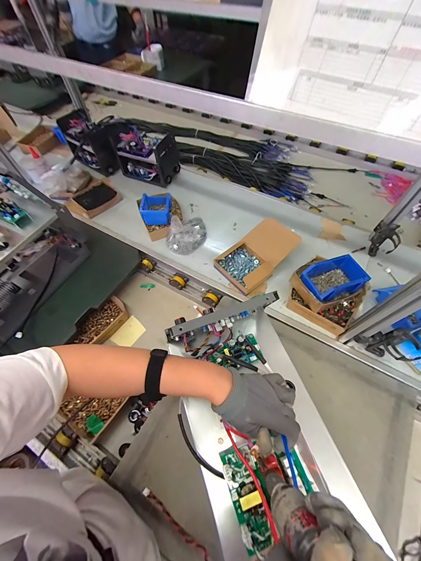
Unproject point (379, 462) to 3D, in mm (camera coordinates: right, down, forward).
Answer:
(397, 428, 548)

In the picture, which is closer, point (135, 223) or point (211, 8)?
point (211, 8)

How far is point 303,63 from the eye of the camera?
0.930 feet

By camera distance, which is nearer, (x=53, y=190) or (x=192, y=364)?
(x=192, y=364)

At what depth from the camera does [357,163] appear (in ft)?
4.217

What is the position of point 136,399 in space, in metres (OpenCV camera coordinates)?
(-0.219, 0.352, 0.686)

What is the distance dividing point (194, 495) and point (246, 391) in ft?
1.355

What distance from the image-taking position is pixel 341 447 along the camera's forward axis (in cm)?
57.6

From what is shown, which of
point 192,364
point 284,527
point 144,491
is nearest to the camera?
point 284,527

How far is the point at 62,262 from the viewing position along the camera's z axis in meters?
0.874

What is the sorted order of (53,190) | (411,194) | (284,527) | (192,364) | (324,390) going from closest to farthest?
1. (284,527)
2. (192,364)
3. (324,390)
4. (411,194)
5. (53,190)

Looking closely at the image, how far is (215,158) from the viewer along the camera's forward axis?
130.1 cm

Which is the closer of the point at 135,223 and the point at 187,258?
the point at 187,258

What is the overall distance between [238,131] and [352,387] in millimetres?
1506

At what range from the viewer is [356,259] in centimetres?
86.6

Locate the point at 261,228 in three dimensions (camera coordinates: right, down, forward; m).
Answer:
(0.185, -0.191, 0.853)

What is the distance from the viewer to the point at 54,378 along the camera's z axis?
0.953ft

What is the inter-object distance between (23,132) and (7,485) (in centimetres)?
167.5

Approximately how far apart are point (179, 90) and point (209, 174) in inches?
32.88

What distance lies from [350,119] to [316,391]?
64.4 cm

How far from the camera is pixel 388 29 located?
239 mm

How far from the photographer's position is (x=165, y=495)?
1.783ft

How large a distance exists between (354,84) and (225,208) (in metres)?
0.760
